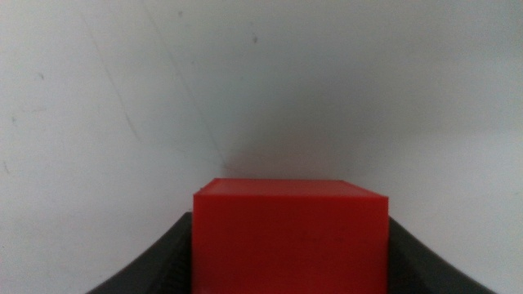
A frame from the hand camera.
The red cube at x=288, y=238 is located 1.8 centimetres from the end effector's fingertips.
